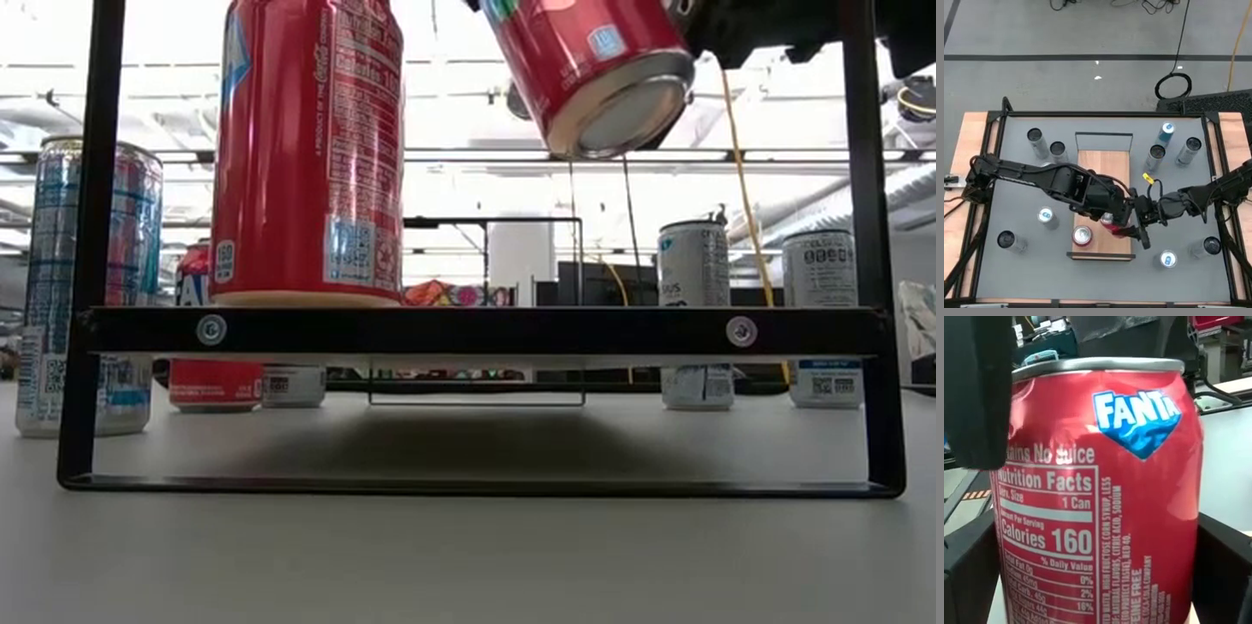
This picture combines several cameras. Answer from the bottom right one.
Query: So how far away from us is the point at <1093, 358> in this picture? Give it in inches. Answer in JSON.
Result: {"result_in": 2.5}
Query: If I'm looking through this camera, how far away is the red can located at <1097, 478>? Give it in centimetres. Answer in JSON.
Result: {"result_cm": 6.2}
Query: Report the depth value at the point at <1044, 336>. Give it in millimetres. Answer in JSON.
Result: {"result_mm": 2363}
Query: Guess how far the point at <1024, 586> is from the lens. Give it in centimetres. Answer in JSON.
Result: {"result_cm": 7.1}
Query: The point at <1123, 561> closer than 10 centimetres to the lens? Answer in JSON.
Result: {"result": true}
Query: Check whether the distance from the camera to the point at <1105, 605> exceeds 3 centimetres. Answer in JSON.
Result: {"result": true}
